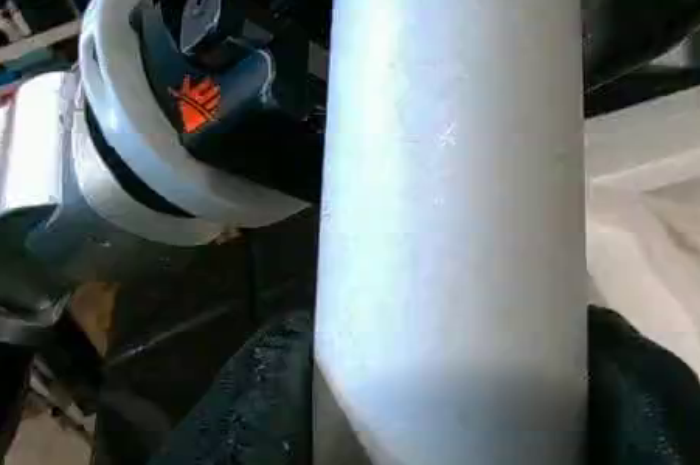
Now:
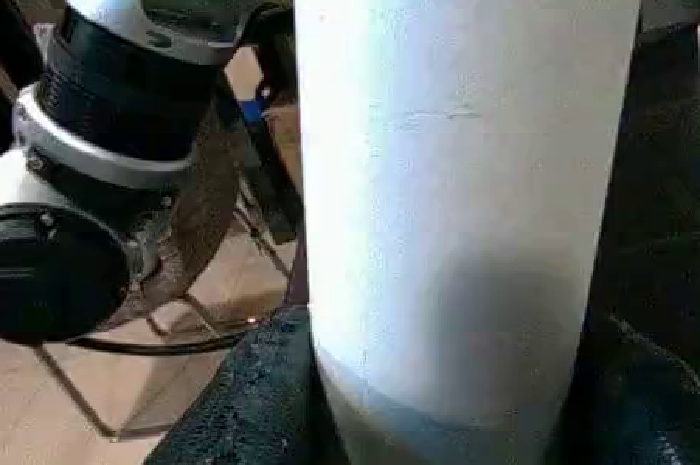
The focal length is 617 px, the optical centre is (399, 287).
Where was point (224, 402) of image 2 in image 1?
on the gripper
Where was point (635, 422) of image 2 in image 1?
on the gripper
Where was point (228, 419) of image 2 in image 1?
on the gripper
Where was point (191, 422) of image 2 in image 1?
on the gripper
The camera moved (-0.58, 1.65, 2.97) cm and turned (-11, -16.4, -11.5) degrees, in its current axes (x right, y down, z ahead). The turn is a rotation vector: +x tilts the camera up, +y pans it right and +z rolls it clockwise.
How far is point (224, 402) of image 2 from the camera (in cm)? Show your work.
Match in image 1: it moves with the camera, so can't triangulate
Estimated depth ≈ 7.6 cm
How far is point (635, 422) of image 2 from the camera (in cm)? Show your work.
Match in image 1: it moves with the camera, so can't triangulate
Estimated depth ≈ 7.7 cm
